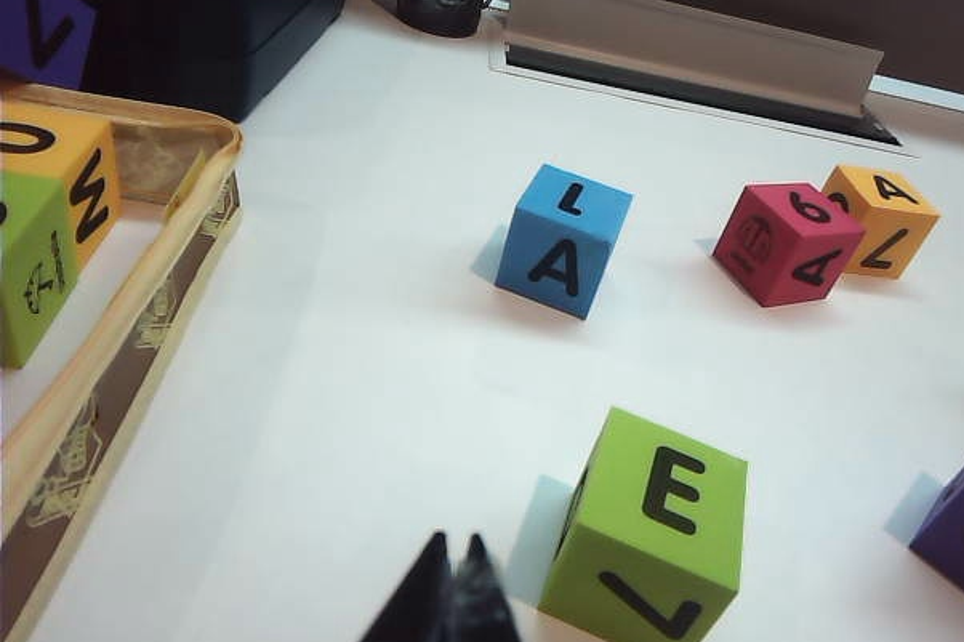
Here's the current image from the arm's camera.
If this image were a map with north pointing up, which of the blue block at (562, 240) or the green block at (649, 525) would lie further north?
The blue block
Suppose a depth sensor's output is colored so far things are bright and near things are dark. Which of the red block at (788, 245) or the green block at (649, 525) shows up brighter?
The red block
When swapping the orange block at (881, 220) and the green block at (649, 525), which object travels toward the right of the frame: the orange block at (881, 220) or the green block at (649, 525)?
The green block
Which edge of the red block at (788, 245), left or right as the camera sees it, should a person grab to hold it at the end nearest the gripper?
Left
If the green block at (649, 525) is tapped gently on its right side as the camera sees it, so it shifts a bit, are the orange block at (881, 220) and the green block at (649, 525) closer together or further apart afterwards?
Further apart
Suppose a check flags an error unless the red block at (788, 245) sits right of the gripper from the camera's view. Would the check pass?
Yes
